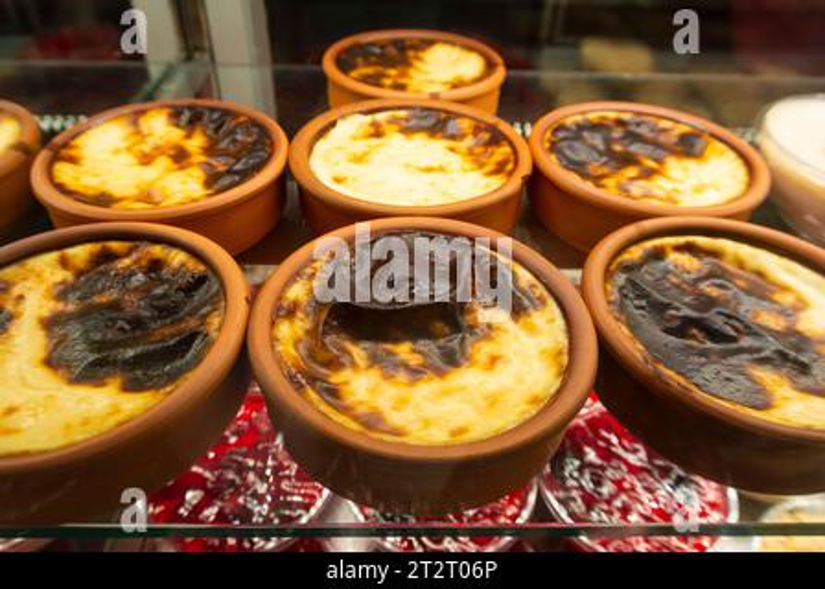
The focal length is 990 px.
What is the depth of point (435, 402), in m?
0.363
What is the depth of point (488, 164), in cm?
49.2
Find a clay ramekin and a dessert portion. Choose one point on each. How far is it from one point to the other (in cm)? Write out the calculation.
Clay ramekin: at (411, 461), depth ≈ 33.1 cm
Dessert portion: at (424, 350), depth ≈ 38.7 cm
Offset in the image plane ≈ 3.4 cm
Depth offset = 38.7 − 33.1 = 5.6 cm
Distance = √(offset in the image plane² + depth offset²) = √(3.4² + 5.6²) = 6.6 cm
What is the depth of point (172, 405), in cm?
34.5
